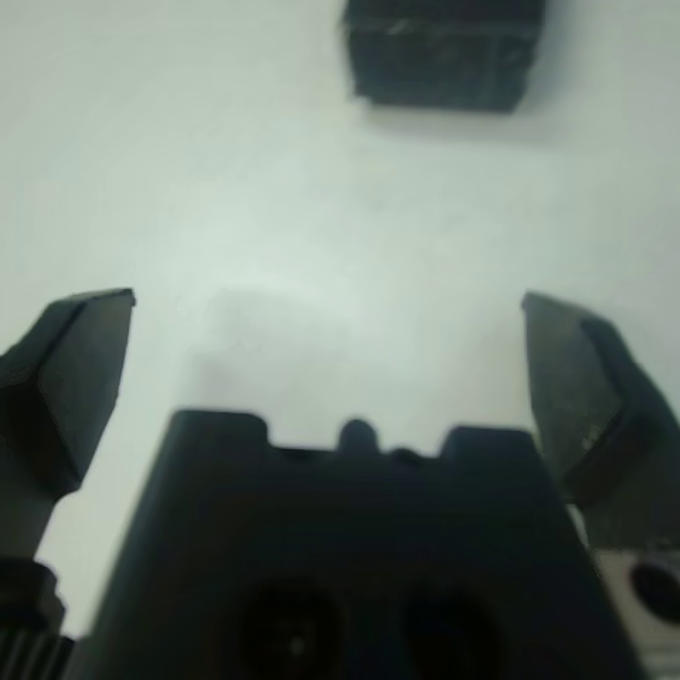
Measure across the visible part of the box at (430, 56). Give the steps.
True size ≈ 5.5 cm
Endpoints: (347, 56), (534, 56)
Size in pixels = 534 - 347 = 187 px
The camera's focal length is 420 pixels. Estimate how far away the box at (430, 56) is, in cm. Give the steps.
Depth = focal length · true size / size in pixels = 420 · 5.5 / 187 = 12.4 cm
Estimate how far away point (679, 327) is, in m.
0.11
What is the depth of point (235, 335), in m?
0.14
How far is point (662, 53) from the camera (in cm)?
12.6
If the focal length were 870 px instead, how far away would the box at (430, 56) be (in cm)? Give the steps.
Depth = focal length · true size / size in pixels = 870 · 5.5 / 187 = 25.6 cm
